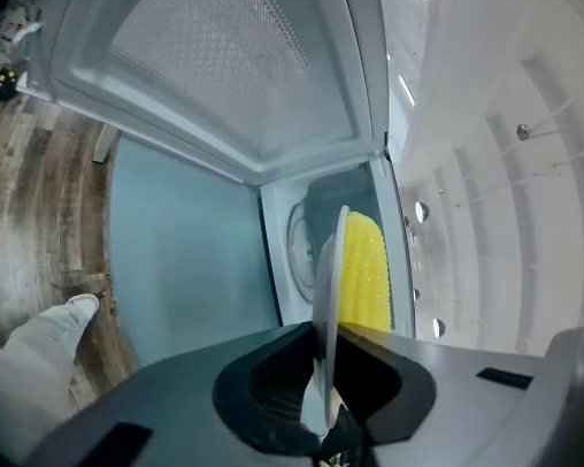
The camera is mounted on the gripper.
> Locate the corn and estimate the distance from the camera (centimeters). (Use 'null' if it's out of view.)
(x=367, y=273), 9.8 cm
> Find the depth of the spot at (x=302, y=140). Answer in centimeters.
The estimated depth of the spot at (x=302, y=140) from the camera is 21.7 cm.
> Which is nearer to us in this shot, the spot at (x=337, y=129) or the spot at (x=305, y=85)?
Between the spot at (x=337, y=129) and the spot at (x=305, y=85), the one closer to the camera is the spot at (x=305, y=85).
